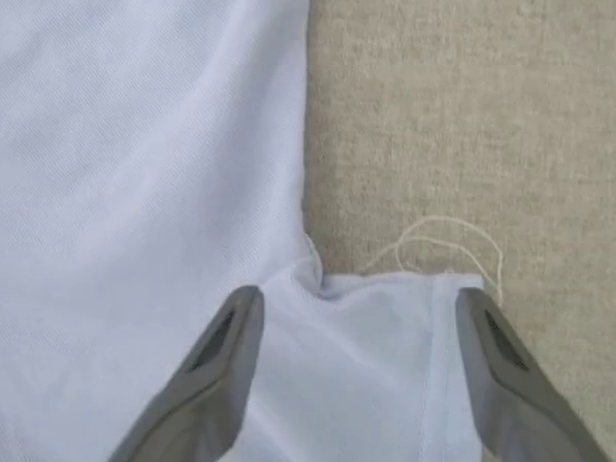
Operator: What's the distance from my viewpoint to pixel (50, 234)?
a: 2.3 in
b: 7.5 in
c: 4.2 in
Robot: b
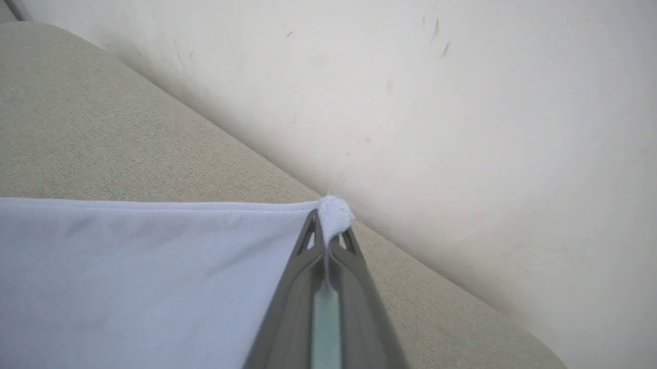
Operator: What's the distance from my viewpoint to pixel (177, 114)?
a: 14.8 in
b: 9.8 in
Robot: a
